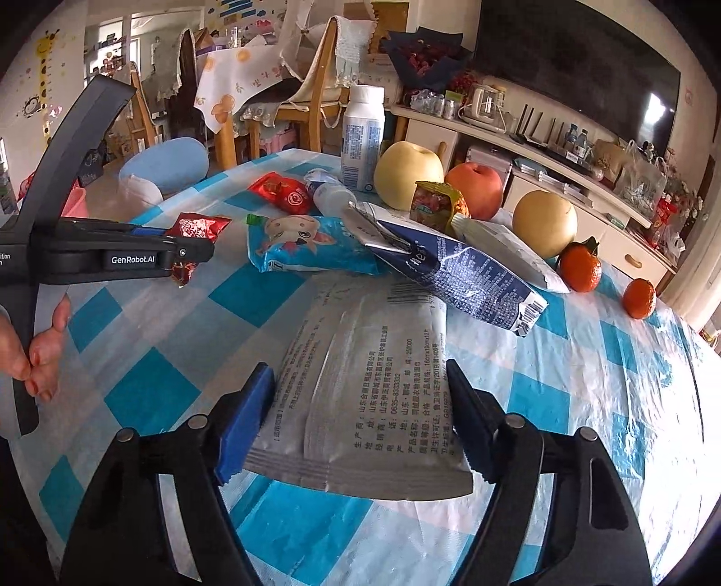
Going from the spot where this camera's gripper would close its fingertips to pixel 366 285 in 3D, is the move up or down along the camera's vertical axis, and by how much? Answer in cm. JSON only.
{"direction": "up", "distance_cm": 4.2}

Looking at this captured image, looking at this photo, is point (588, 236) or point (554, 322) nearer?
point (554, 322)

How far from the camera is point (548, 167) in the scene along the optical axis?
0.948 m

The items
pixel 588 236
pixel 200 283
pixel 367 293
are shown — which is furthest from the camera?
pixel 588 236

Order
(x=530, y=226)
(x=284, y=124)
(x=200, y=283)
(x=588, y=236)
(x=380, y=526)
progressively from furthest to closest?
1. (x=284, y=124)
2. (x=588, y=236)
3. (x=530, y=226)
4. (x=200, y=283)
5. (x=380, y=526)

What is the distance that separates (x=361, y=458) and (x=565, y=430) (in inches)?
6.07

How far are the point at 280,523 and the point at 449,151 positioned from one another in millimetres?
1386

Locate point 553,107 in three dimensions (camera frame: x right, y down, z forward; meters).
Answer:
(1.043, -0.987, 0.923)

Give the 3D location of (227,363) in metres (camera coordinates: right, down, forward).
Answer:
(-0.079, 0.043, 0.153)

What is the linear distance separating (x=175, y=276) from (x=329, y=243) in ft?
0.387

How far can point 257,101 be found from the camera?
111.5 cm

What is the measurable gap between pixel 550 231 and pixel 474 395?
246mm

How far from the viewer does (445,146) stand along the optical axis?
1123mm

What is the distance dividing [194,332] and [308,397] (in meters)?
0.111

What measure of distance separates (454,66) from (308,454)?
1501 mm

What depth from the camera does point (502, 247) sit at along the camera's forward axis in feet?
0.566

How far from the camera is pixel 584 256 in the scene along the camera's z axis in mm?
220

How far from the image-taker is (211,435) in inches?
2.55

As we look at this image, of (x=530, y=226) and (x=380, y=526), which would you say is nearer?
(x=380, y=526)

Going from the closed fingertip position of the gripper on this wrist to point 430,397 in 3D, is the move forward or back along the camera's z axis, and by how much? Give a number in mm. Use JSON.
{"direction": "back", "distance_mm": 31}

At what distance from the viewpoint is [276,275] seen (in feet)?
0.693

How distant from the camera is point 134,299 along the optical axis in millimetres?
176

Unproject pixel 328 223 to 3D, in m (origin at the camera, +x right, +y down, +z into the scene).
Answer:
(-0.023, -0.059, 0.222)

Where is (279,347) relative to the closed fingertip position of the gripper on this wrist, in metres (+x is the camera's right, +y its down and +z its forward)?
(-0.049, -0.003, 0.036)

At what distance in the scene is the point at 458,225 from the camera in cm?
19.2

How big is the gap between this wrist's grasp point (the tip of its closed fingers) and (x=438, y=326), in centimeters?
4.5

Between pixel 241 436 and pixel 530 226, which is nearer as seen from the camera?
pixel 241 436
